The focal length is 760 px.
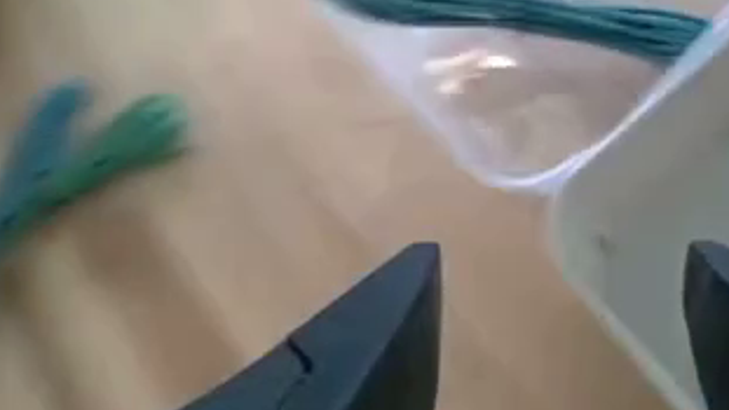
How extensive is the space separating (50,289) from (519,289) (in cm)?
23.4

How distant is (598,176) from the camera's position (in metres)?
0.250

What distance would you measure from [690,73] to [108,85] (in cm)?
31.7

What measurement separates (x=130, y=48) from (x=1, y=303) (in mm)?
145

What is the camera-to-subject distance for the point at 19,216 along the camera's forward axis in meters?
0.415

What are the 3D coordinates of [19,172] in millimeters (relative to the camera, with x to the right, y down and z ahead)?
(-169, -18, 415)

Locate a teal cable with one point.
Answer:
(512, 5)

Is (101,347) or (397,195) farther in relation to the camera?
(101,347)

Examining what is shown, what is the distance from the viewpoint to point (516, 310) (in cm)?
31.6

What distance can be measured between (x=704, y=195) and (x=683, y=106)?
0.058 meters

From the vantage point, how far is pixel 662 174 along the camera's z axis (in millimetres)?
294

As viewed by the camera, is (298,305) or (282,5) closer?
(298,305)

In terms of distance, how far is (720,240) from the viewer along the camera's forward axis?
286 mm

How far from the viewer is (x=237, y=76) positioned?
0.407 metres

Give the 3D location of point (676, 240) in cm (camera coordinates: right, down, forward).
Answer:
(12.7, 1.5, 29.4)

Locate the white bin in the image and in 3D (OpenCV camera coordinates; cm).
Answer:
(678, 209), at (12.9, 0.3, 29.6)

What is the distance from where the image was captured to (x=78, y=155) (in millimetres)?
415

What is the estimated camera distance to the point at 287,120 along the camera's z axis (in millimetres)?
387

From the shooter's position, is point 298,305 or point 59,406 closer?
point 298,305
